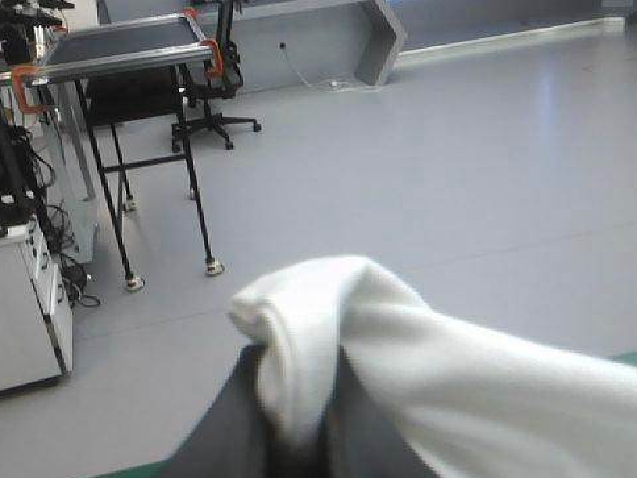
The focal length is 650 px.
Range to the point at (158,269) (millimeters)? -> around 3166 mm
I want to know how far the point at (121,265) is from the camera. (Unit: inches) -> around 128.4 in
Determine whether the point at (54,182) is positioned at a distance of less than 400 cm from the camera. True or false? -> true
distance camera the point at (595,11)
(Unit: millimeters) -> around 6170 mm
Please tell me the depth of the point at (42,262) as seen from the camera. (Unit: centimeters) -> around 248.7 cm
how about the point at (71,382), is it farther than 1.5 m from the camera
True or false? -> true
